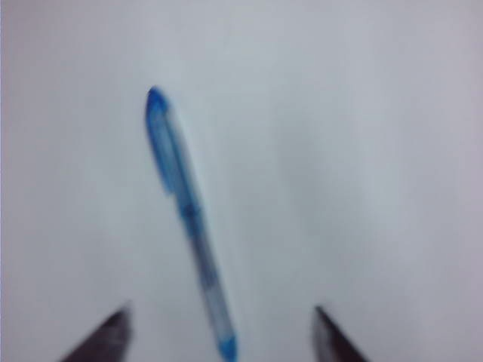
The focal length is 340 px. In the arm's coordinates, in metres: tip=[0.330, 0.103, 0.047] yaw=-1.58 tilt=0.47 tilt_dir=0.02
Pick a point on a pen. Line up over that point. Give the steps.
Pen: pixel (187, 214)
Spot straight below the gripper: (235, 233)
Gap right in the picture ~ -0.026 m
Gap up in the picture ~ 0.011 m
Picture right, in the arm's axes = (cos(yaw), sin(yaw)) = (cos(-1.58), sin(-1.58)) = (-0.009, -1.000)
Picture up, in the arm's axes = (-sin(yaw), cos(yaw)) = (1.000, -0.009)
Move = gap right * picture right + gap up * picture up = -0.026 * (-0.009, -1.000) + 0.011 * (1.000, -0.009) = (0.011, 0.026) m
Goal = tip + move = (0.330, 0.103) + (0.011, 0.026) = (0.341, 0.129) m
Distance to move = sqrt(0.011**2 + 0.026**2) = 0.028 m
Lined up before moving (within 0.02 m)? 0.028 >= 0.02, so no
